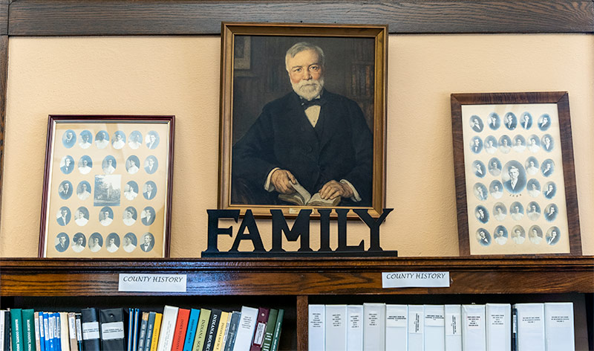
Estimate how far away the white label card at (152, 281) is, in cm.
183.5
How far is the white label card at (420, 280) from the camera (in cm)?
184.7
